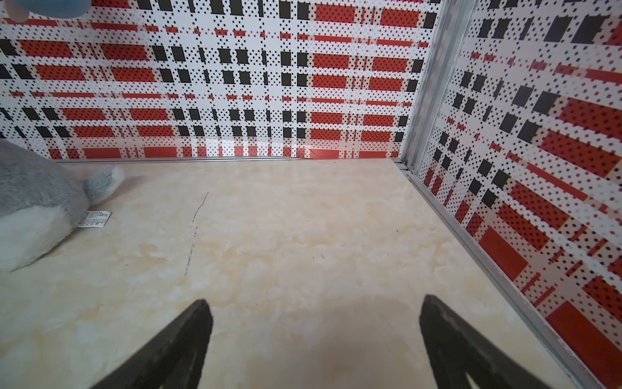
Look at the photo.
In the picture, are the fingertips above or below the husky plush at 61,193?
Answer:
below
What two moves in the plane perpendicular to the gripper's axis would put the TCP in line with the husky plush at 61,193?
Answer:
left 29.9 centimetres, down 3.0 centimetres
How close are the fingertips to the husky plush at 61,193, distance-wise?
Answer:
34.3 centimetres
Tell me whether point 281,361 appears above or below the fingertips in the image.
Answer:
below
